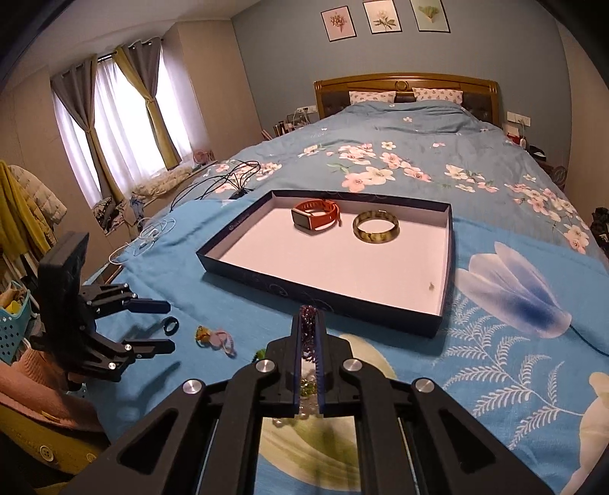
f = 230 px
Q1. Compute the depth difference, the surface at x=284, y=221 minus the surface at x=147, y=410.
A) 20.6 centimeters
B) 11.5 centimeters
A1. A) 20.6 centimeters

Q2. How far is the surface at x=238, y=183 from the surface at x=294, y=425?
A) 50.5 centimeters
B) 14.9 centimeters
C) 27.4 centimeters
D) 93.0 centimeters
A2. D) 93.0 centimeters

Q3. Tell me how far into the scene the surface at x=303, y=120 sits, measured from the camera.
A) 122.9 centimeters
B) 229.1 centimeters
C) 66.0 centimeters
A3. B) 229.1 centimeters

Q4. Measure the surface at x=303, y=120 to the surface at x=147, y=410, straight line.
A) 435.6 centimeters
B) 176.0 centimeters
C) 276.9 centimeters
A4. C) 276.9 centimeters

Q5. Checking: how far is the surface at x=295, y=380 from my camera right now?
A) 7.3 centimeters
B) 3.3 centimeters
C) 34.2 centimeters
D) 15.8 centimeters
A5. A) 7.3 centimeters

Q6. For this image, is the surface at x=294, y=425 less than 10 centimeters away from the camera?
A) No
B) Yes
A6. A) No

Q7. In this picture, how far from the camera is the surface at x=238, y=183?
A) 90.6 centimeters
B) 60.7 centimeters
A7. A) 90.6 centimeters

